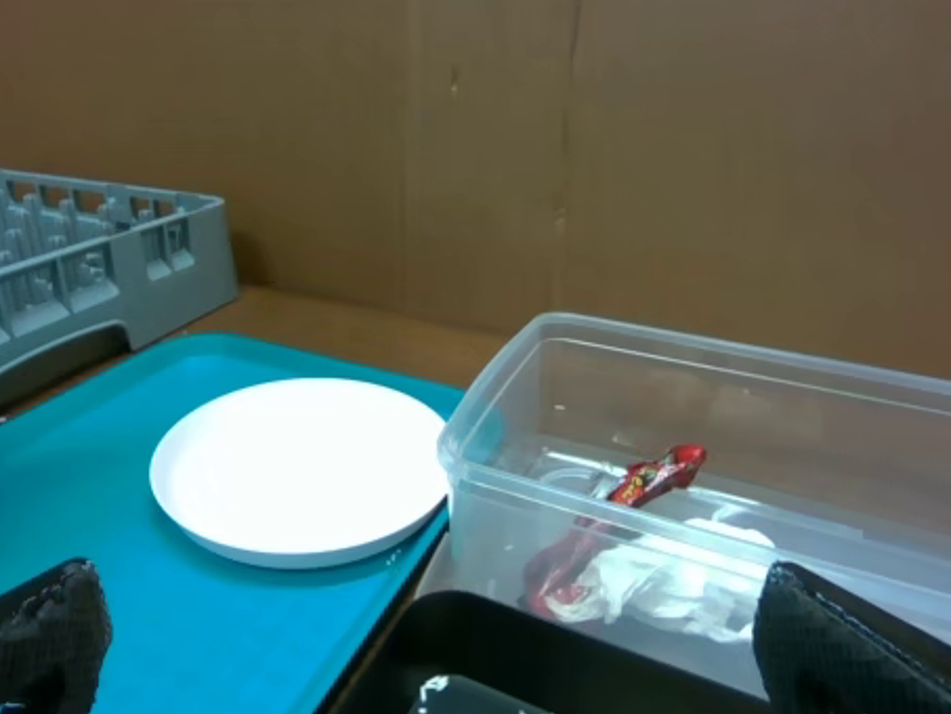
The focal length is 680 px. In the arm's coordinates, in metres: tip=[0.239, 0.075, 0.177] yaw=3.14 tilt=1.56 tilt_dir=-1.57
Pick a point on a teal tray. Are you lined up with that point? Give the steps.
Teal tray: pixel (240, 635)
Where the gripper would land if lowered vertically: below the image
Error right in the image: about -0.081 m
Error up in the image: about 0.158 m
Image right, in the arm's axes = (cos(yaw), sin(yaw)) = (cos(3.14), sin(3.14)) = (-1.000, 0.002)
Image up, in the arm's axes = (-sin(yaw), cos(yaw)) = (-0.002, -1.000)
Move = error right * image right + error up * image up = -0.081 * (-1.000, 0.002) + 0.158 * (-0.002, -1.000) = (0.081, -0.158) m
Target = tip + move = (0.239, 0.075) + (0.081, -0.158) = (0.320, -0.083) m
Distance to move = sqrt(0.081^2 + (-0.158)^2) = 0.178 m
Lined up (within 0.02 m)? 0.178 >= 0.02, so no
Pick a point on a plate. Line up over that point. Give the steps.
Plate: pixel (297, 473)
Where the gripper would land if lowered vertically: below the image
Error right in the image: about -0.076 m
Error up in the image: about 0.279 m
Image right, in the arm's axes = (cos(yaw), sin(yaw)) = (cos(3.14), sin(3.14)) = (-1.000, 0.002)
Image up, in the arm's axes = (-sin(yaw), cos(yaw)) = (-0.002, -1.000)
Move = error right * image right + error up * image up = -0.076 * (-1.000, 0.002) + 0.279 * (-0.002, -1.000) = (0.075, -0.279) m
Target = tip + move = (0.239, 0.075) + (0.075, -0.279) = (0.314, -0.204) m
Distance to move = sqrt(0.075^2 + (-0.279)^2) = 0.289 m
Lined up already (within 0.02 m)? 0.289 >= 0.02, so no
